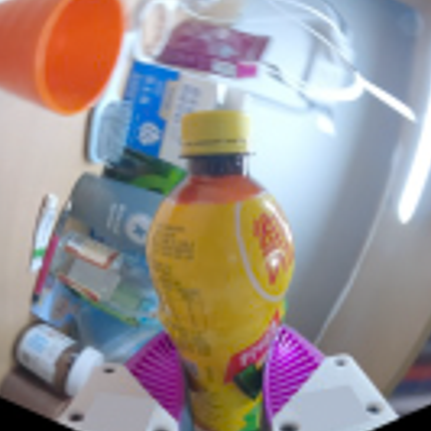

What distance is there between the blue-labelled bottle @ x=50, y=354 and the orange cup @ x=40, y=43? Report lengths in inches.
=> Best guess: 12.9in.
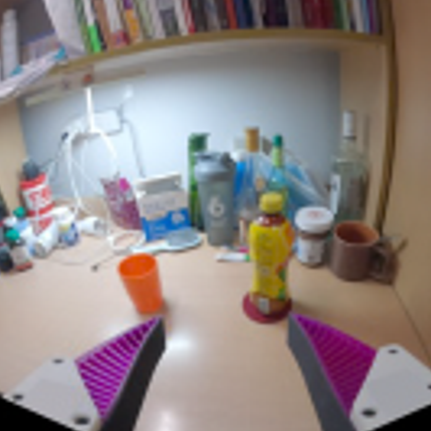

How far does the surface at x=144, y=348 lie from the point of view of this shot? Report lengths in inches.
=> The depth is 4.5in.
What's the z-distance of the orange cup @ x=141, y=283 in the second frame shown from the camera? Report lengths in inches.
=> It's 18.4in away.
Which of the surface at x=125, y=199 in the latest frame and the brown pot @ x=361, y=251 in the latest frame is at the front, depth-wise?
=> The brown pot @ x=361, y=251 in the latest frame is closest.
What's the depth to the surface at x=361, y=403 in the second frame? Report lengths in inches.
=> Around 2.5in.
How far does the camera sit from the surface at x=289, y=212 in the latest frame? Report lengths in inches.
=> About 27.1in from the camera.
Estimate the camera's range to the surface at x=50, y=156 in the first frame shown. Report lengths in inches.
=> That's 10.2in.
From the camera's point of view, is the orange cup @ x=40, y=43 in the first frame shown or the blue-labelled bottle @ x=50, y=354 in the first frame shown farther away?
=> The blue-labelled bottle, it's more distant.
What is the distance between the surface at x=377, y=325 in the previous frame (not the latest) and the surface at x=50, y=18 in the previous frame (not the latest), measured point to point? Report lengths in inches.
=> Looks like 19.0in.
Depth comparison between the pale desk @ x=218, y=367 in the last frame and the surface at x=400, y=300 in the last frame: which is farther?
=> The surface at x=400, y=300 in the last frame, by depth.
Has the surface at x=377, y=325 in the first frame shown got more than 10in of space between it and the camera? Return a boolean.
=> true
